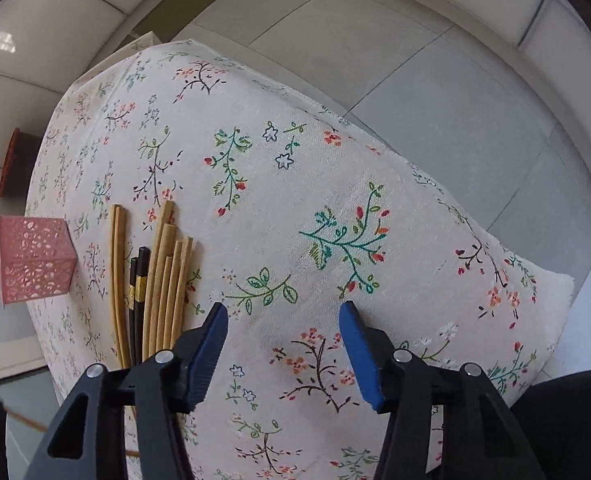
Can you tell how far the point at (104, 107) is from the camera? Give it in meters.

0.188 m.

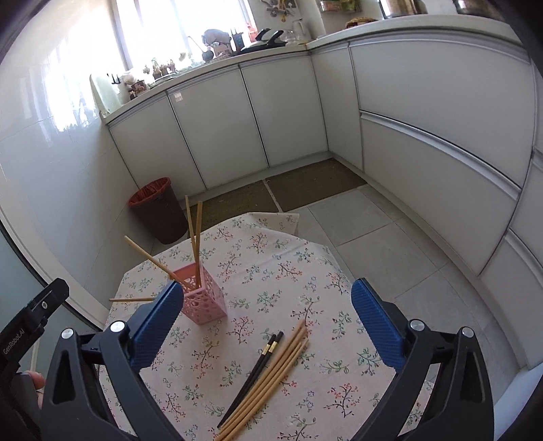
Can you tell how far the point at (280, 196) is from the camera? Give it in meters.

1.121 m.

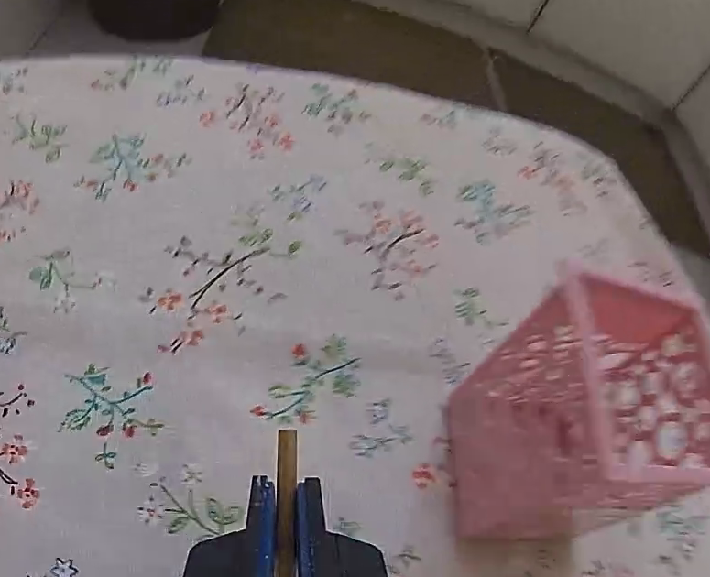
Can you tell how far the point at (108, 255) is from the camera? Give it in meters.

0.228 m.

